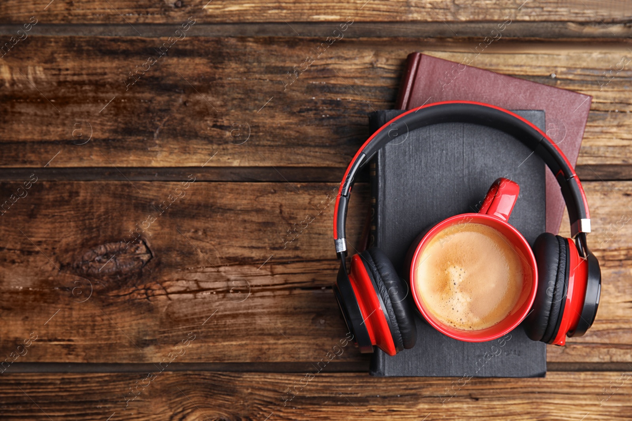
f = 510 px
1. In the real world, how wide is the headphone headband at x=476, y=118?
about 14.6 centimeters
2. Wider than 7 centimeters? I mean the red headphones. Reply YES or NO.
YES
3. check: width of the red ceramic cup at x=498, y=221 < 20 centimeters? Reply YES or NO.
YES
